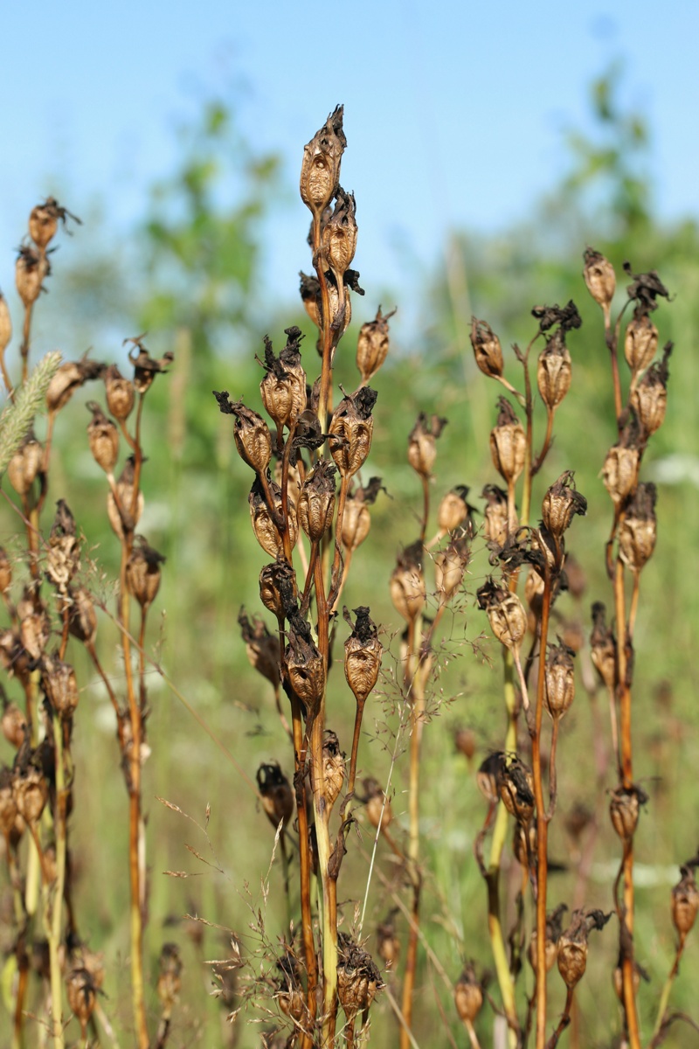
range to the brown seed capsule located at (323, 163) (mm): 258
the brown seed capsule located at (323, 163) major axis length (mm): 19
